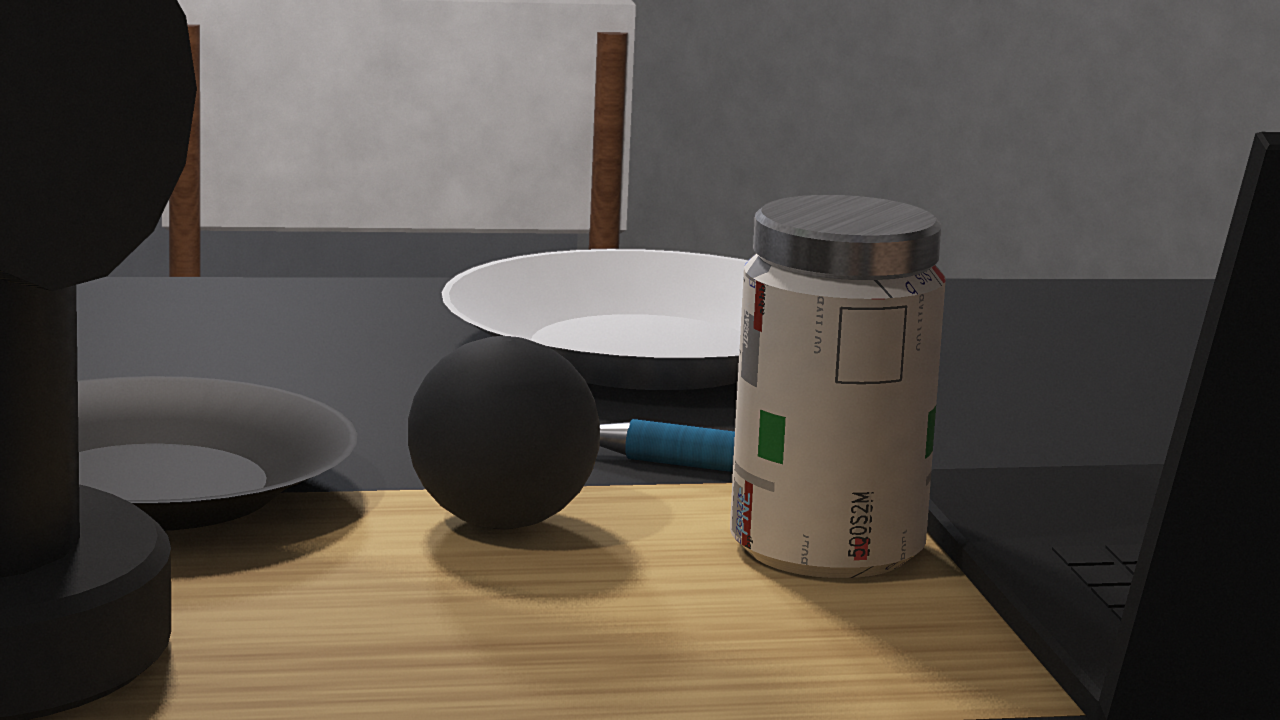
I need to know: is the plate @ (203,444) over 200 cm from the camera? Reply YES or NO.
NO
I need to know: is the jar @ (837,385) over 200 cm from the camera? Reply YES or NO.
NO
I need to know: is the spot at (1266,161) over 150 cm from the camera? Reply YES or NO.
NO
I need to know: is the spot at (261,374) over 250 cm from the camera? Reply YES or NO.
NO
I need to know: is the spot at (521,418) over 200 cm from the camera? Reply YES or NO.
NO
